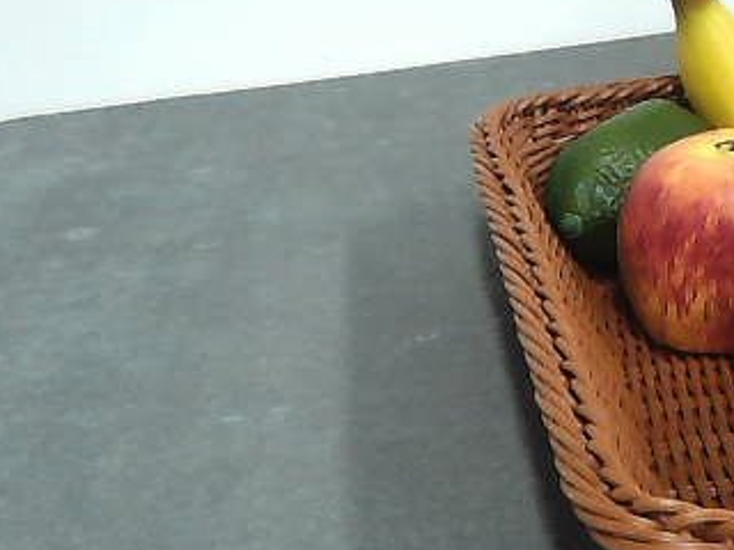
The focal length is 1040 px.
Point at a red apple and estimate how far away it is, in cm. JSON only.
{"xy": [728, 216], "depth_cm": 31.4}
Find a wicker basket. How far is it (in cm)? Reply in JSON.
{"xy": [657, 434], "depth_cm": 32.2}
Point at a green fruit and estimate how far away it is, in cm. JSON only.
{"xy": [595, 166], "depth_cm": 38.4}
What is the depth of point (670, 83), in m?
0.431
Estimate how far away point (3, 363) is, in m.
0.423
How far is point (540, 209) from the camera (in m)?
0.404
